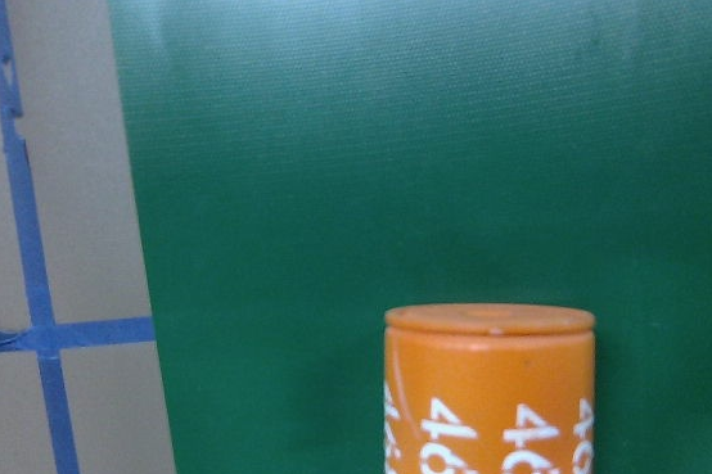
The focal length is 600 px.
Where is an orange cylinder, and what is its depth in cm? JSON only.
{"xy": [490, 386], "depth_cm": 11.8}
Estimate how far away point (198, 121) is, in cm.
15.3
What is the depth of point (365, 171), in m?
0.151
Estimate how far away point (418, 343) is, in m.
0.122
